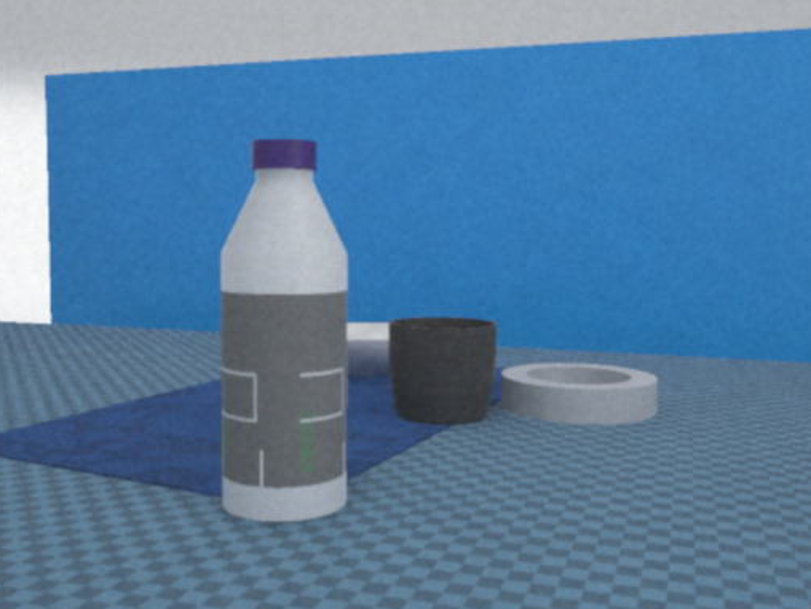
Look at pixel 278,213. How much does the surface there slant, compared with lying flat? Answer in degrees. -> 64
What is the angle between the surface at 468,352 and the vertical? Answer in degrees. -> 1
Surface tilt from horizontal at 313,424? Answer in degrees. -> 90
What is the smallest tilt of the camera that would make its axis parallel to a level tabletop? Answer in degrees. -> 5
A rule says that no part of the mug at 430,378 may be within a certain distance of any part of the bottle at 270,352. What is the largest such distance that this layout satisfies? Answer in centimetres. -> 14.1
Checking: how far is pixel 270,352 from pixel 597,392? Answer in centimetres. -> 28.1
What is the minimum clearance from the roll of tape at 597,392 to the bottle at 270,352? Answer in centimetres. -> 20.9
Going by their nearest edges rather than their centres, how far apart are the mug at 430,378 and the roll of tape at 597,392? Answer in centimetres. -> 1.8
